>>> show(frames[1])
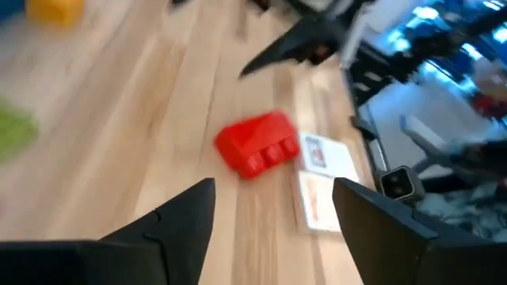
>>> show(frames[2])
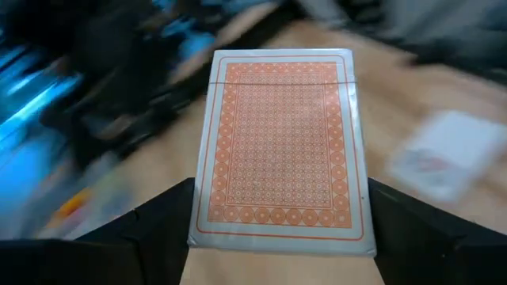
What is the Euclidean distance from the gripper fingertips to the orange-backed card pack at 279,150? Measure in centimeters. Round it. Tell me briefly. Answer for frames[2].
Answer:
Around 2 cm to the orange-backed card pack at 279,150.
